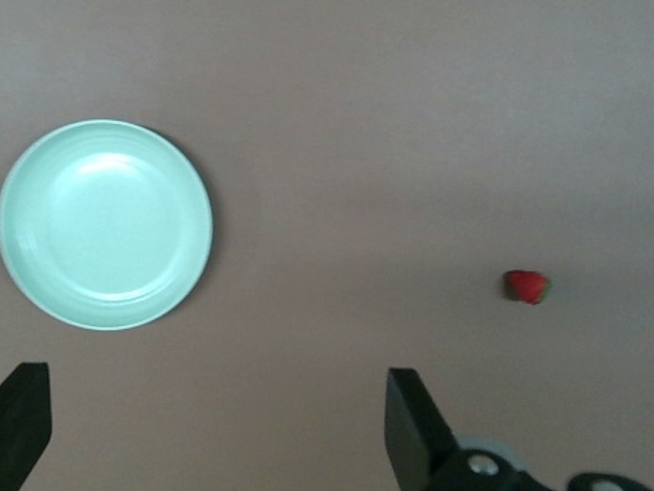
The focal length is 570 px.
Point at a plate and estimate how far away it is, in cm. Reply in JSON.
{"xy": [105, 210], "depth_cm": 54.9}
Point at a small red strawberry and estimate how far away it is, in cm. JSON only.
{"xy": [526, 286], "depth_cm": 54.8}
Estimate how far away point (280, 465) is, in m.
0.580
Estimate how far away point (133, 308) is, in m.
0.549
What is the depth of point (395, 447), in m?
0.141
